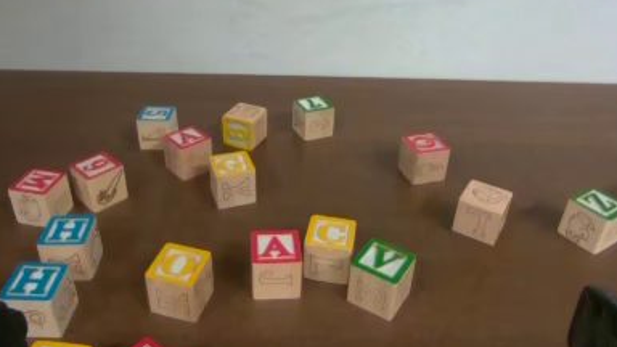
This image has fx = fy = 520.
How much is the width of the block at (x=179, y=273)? 4.2 centimetres
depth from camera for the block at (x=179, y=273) 29.9 centimetres
